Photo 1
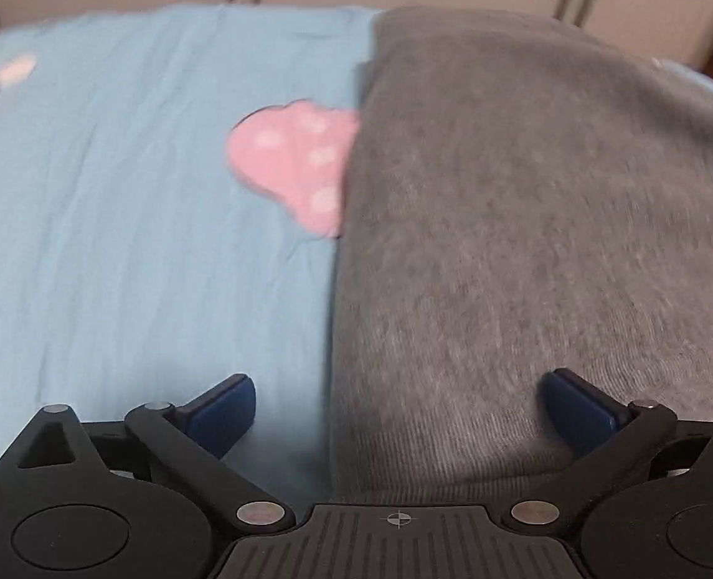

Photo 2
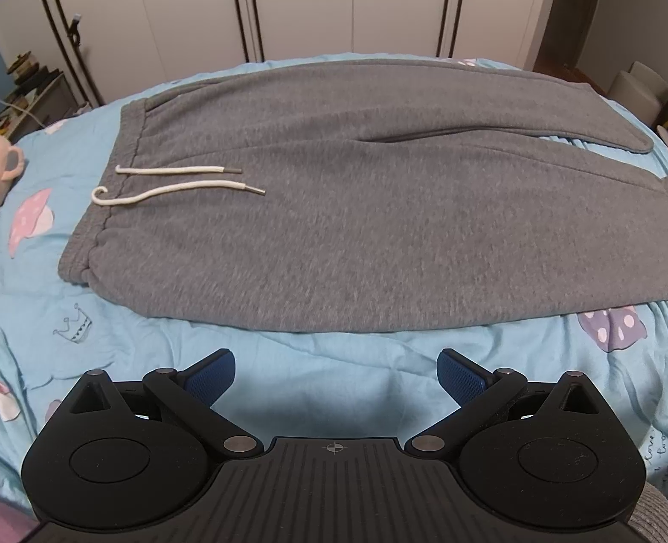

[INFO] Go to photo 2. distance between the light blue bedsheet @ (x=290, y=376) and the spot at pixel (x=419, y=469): 7.4 in
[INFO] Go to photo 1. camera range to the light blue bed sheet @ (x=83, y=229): 9.5 in
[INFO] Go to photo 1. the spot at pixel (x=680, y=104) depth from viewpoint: 8.8 in
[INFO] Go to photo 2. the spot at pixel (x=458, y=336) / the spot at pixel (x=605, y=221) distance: 9.1 in
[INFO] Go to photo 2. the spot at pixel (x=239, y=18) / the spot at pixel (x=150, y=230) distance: 53.2 in
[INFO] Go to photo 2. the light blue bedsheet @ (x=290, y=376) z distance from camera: 9.1 in
